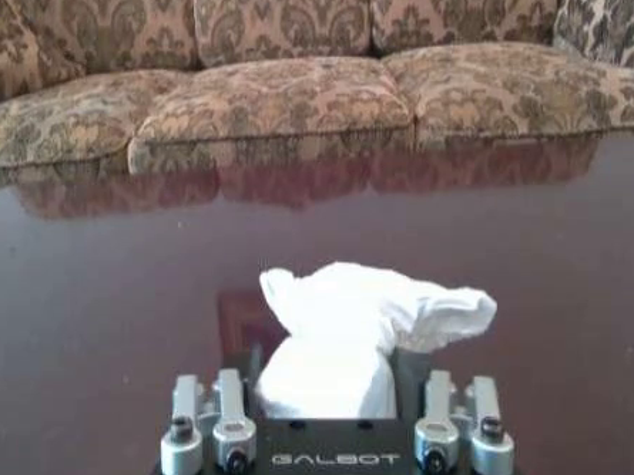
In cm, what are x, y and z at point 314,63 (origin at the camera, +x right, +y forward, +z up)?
(-0.8, 120.2, 34.4)

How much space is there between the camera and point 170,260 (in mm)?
361

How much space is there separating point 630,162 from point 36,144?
0.963 metres

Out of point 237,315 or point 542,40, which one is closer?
point 237,315

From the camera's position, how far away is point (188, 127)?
86.8 centimetres

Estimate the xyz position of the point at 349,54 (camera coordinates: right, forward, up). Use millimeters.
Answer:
(98, 1378, 412)

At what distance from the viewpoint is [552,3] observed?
4.337 ft

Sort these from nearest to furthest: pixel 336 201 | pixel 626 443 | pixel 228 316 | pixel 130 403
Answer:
pixel 626 443
pixel 130 403
pixel 228 316
pixel 336 201

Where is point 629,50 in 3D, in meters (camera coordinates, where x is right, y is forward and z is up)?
(0.681, 1.023, 0.308)

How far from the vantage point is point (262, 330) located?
0.285m

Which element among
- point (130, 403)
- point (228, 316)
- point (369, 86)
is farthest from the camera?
point (369, 86)

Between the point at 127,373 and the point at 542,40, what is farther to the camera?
the point at 542,40

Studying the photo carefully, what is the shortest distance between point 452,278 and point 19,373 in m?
0.278

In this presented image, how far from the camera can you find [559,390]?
236mm

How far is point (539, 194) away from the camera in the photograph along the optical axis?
42.7cm

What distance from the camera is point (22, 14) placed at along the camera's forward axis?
122.4cm

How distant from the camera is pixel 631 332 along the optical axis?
270 mm

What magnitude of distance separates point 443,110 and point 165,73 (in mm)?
822

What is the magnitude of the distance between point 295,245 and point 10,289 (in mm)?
218

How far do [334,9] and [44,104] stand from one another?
795 millimetres

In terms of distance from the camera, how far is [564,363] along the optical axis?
0.824ft

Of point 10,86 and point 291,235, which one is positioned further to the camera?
point 10,86

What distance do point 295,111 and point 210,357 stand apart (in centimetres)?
64.5
